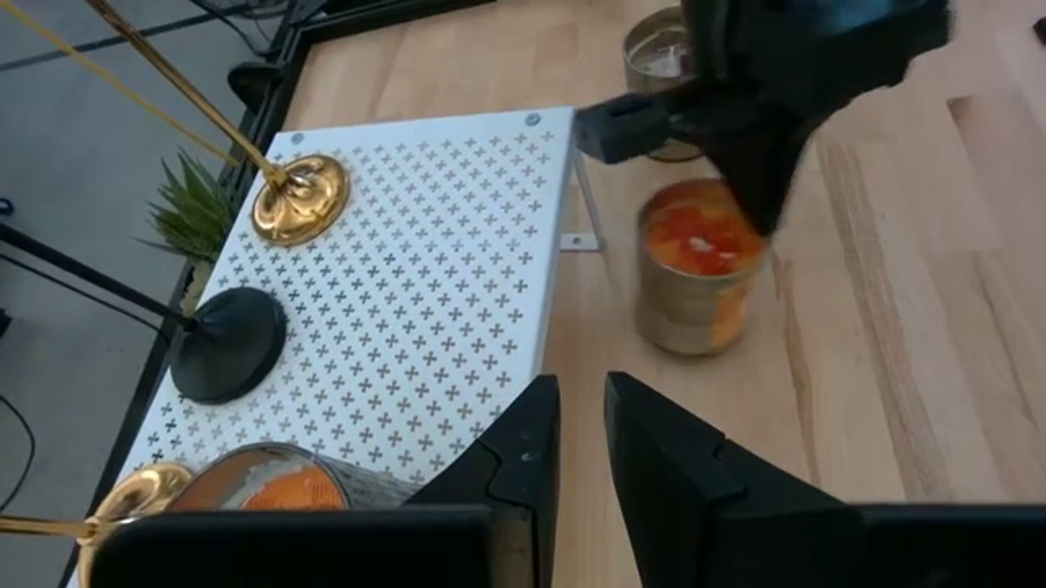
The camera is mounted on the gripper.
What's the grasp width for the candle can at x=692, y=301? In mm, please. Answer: 66 mm.
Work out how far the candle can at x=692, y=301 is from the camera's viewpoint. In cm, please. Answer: 31.2 cm.
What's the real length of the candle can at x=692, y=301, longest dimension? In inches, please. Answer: 4.4 in.
